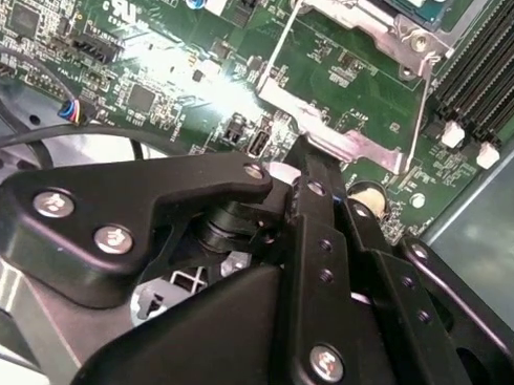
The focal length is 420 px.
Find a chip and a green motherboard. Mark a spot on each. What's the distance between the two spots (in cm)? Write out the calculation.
Chip: pixel (24, 19), depth ~ 18.3 cm
Green motherboard: pixel (171, 68), depth ~ 19.1 cm
Gap in the image plane ~ 6.7 cm
Depth gap = 19.1 - 18.3 = 0.8 cm
Total distance = sqrt(gap in the image plane**2 + depth gap**2) = sqrt(6.7**2 + 0.8**2) = 6.7 cm
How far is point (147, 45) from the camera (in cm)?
18.7
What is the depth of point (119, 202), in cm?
8.1
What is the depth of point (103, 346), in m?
0.061
